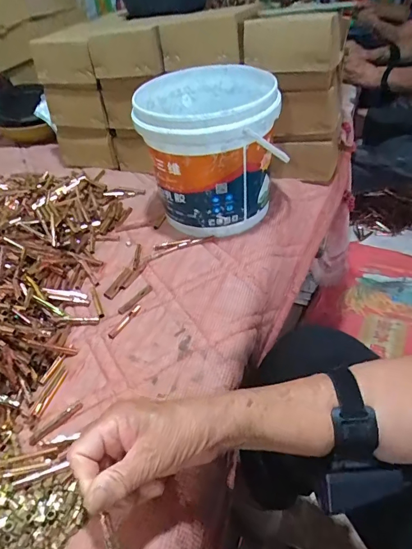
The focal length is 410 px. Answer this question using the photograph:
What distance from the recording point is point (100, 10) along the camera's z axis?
1411 millimetres

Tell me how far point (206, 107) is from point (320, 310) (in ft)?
2.218

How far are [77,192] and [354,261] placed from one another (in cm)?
90.0

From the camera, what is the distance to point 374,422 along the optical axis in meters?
0.338

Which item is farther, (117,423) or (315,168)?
(315,168)

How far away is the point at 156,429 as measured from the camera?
312 millimetres

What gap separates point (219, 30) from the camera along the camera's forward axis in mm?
594

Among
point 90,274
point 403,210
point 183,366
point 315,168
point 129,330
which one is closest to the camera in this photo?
point 183,366

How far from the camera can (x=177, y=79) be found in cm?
64.0

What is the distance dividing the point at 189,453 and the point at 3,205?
0.581 meters

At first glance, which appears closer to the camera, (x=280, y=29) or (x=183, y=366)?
(x=183, y=366)

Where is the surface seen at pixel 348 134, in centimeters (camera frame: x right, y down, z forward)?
(35.1, -34.5, 100.4)

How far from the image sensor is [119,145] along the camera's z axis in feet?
2.634

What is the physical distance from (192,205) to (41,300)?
0.249m

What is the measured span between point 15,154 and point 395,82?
1.028 metres

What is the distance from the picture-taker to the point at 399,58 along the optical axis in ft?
4.338

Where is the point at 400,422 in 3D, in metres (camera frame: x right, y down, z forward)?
(0.162, 0.123, 0.339)

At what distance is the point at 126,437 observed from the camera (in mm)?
312

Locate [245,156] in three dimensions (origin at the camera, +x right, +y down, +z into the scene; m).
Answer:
(0.054, -0.159, 0.551)

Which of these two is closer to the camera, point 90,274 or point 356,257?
point 90,274

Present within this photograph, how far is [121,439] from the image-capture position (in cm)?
31.2

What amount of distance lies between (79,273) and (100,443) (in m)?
0.332

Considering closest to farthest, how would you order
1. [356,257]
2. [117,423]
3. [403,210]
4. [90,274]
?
[117,423]
[90,274]
[356,257]
[403,210]
